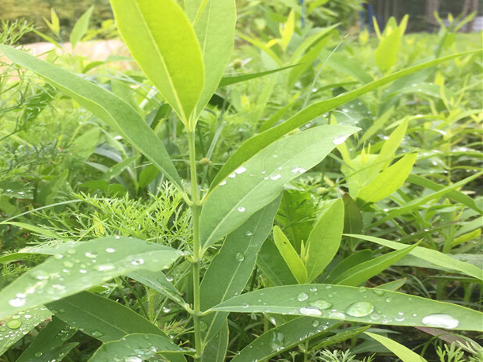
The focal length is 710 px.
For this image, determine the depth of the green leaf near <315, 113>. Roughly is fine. 30 cm
